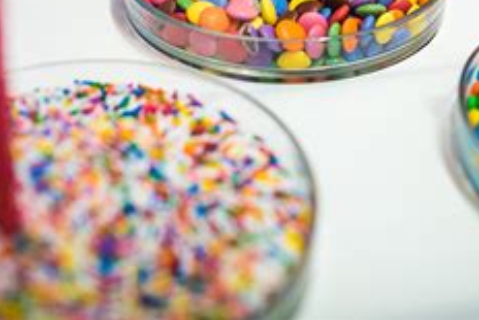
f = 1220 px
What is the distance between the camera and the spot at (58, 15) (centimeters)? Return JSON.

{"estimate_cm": 59.5}

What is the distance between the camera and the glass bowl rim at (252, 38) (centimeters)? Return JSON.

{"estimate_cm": 54.2}

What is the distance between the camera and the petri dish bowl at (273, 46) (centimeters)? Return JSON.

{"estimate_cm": 54.5}

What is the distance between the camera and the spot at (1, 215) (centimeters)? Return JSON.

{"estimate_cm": 45.9}

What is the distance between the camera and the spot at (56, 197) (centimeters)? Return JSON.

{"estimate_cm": 47.0}

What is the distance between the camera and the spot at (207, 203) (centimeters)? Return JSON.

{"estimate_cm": 47.2}

